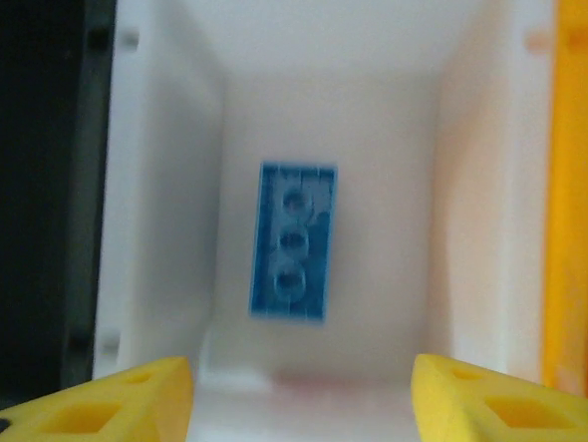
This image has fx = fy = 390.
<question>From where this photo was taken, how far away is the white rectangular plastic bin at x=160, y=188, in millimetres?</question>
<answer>126mm from the camera.</answer>
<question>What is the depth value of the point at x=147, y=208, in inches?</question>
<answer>I'd say 4.6in.</answer>
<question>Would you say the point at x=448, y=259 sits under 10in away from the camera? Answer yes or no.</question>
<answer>Yes.</answer>
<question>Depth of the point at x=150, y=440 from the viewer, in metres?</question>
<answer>0.069m, roughly.</answer>
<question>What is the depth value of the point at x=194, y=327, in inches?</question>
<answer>About 6.5in from the camera.</answer>
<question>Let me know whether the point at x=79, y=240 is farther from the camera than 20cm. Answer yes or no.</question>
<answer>No.</answer>
